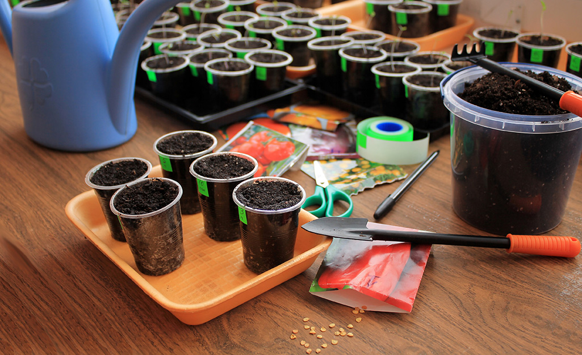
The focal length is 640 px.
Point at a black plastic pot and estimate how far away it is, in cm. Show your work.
Location: (152, 226)
Opposite edges: (141, 180), (163, 274)
Apparent span = sqrt((163 - 141)^2 + (274 - 180)^2) = 97 px
Actual span: about 9.4 cm
Depth = focal length * actual span / apparent span = 640 * 9.4 / 97 = 62.0 cm
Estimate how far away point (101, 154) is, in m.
0.868
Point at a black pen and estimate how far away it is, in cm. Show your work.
Location: (403, 187)
Opposite edges: (374, 217), (438, 150)
Apparent span = sqrt((438 - 374)^2 + (217 - 150)^2) = 93 px
Actual span: about 10.9 cm
Depth = focal length * actual span / apparent span = 640 * 10.9 / 93 = 75.0 cm
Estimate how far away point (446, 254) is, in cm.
67.4
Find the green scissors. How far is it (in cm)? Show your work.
Location: (326, 196)
Opposite edges: (313, 162), (338, 216)
Apparent span = sqrt((338 - 313)^2 + (216 - 162)^2) = 60 px
Actual span: about 7.0 cm
Depth = focal length * actual span / apparent span = 640 * 7.0 / 60 = 74.7 cm
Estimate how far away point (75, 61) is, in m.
0.797
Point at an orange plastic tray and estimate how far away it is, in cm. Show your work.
Location: (200, 265)
Opposite edges: (70, 218), (307, 286)
Apparent span = sqrt((307 - 70)^2 + (286 - 218)^2) = 247 px
Actual span: about 24.6 cm
Depth = focal length * actual span / apparent span = 640 * 24.6 / 247 = 63.7 cm
